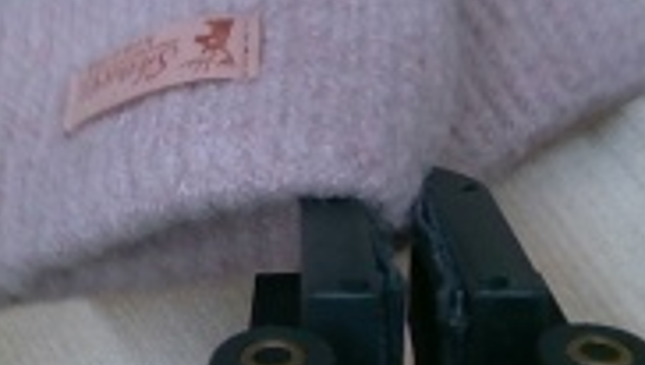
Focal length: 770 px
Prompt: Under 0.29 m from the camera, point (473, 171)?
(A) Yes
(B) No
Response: A

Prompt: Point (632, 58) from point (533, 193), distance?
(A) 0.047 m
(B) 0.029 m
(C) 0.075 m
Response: B

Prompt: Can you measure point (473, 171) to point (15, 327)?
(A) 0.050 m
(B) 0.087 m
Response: B

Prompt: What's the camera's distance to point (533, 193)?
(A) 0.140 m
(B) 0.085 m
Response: A

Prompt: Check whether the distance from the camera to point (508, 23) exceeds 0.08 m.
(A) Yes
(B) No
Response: A

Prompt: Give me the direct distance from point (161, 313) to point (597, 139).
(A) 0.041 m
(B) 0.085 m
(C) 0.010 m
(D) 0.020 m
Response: B

